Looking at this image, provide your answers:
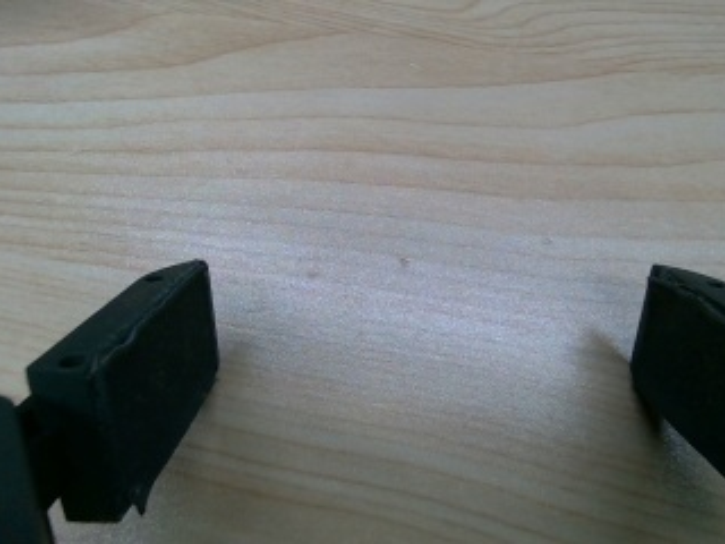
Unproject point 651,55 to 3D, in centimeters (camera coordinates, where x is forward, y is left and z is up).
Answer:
(13.7, -8.3, 6.2)

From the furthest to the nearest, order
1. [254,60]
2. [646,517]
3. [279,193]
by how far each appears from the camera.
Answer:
[254,60] > [279,193] > [646,517]

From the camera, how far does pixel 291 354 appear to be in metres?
0.102

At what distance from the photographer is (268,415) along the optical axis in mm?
96

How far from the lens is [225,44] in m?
0.144

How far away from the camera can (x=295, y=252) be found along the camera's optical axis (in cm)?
11.2

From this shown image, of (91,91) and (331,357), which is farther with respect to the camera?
(91,91)

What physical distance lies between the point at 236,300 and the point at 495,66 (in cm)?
9.5

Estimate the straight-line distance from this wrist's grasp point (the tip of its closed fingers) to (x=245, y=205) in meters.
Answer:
0.047

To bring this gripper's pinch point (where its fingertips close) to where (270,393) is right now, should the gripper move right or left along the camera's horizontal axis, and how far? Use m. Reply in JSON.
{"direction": "left", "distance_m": 0.031}

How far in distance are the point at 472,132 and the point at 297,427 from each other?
0.083m

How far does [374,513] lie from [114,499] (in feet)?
0.144

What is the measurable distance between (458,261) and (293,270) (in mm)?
37

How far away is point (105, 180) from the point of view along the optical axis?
4.86 inches

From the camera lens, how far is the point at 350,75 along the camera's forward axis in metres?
0.137

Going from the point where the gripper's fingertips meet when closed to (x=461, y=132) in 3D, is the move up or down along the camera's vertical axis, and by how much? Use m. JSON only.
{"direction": "up", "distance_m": 0.042}

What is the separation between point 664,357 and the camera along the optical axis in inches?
3.07

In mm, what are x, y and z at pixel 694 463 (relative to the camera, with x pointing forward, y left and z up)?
(89, -62, -36)

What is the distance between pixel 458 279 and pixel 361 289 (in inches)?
0.85

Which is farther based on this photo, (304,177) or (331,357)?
(304,177)

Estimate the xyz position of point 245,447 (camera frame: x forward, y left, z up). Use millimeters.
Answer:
(94, 22, -33)

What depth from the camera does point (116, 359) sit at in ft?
0.207

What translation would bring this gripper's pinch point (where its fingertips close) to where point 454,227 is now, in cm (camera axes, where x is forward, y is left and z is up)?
(0.2, -0.8, 1.7)

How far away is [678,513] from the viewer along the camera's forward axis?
0.086 meters

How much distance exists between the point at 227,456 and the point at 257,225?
2.00 inches

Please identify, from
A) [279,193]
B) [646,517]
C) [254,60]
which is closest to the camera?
[646,517]

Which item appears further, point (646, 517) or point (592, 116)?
point (592, 116)
